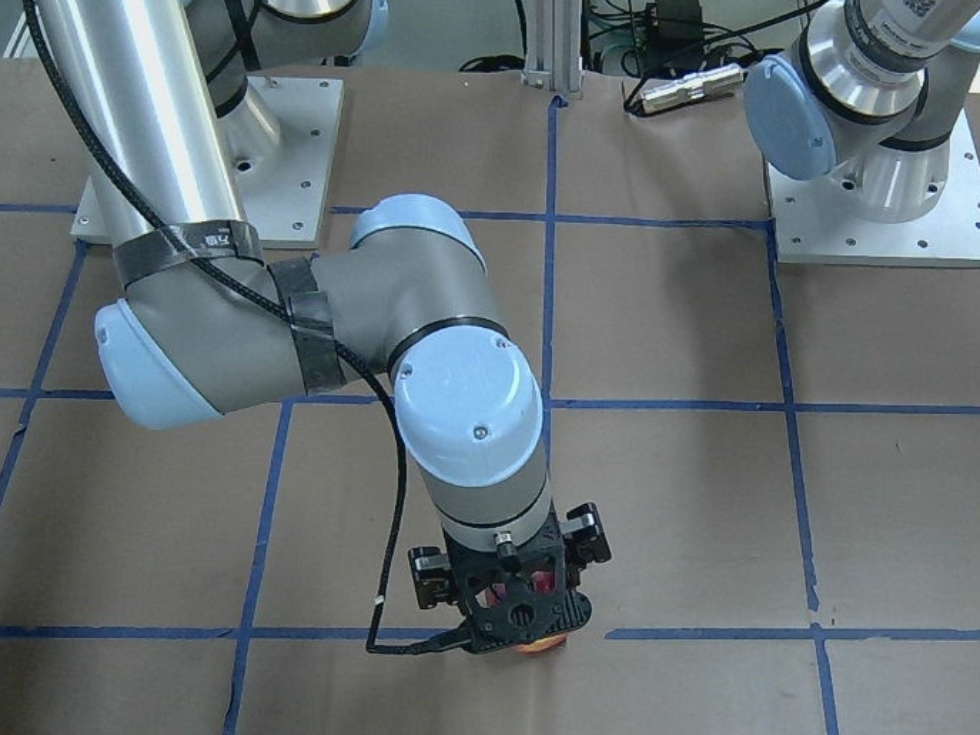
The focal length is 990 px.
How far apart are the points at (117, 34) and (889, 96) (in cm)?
62.1
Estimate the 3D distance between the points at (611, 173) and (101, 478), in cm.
62.4
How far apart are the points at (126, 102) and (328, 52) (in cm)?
50.8
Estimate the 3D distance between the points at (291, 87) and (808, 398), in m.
0.700
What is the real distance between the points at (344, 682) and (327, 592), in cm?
8.4
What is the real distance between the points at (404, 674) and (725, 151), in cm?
70.2
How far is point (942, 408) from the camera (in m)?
0.990
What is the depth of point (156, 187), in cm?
53.4
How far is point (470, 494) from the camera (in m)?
0.557
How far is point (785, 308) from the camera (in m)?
1.042
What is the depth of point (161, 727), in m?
0.799
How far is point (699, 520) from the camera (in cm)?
91.1
